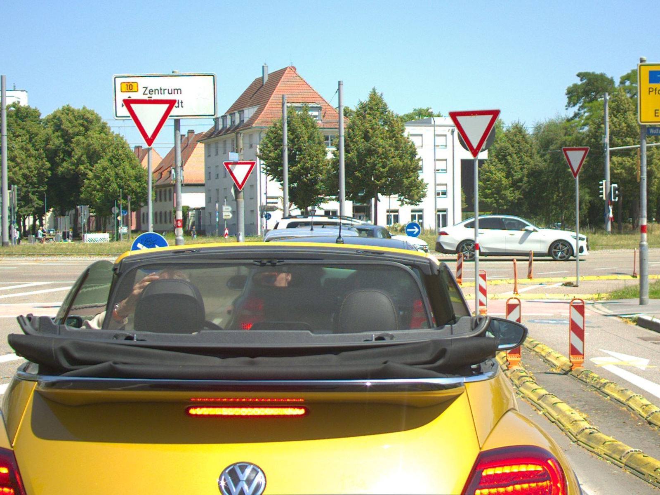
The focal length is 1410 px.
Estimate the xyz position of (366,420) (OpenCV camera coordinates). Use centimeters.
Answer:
(9, 41, 341)

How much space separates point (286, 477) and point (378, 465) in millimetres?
223

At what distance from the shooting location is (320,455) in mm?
3411

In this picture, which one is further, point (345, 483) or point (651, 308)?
point (651, 308)

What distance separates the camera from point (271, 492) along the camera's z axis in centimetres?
334

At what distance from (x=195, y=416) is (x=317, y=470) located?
0.31 metres

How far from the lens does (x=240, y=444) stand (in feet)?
11.2

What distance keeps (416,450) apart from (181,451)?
572mm

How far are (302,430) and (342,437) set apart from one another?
10cm

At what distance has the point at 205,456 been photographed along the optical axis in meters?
3.42

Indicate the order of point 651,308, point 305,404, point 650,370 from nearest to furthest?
point 305,404 < point 650,370 < point 651,308

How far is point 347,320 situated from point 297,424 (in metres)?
1.24

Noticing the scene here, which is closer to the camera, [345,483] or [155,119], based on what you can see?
[345,483]

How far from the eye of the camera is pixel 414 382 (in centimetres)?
369

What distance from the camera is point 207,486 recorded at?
3322mm

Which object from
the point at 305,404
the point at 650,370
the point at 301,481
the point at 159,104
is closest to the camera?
the point at 301,481

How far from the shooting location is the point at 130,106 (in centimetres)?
2532

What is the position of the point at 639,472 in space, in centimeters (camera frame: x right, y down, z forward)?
(190, 137, 865)

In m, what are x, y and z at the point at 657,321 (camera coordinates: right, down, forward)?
(4.95, 1.11, 21.31)

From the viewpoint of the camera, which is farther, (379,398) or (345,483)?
(379,398)

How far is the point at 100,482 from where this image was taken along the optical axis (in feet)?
11.0

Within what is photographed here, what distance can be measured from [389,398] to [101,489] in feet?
2.54

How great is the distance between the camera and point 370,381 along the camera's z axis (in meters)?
3.70
